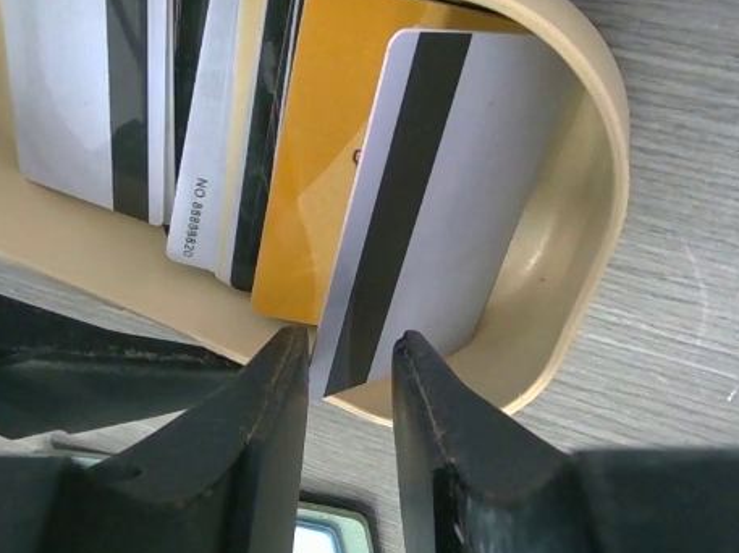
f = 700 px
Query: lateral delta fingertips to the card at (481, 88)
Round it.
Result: 1 in to the right
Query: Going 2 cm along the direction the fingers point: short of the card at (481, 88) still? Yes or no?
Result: yes
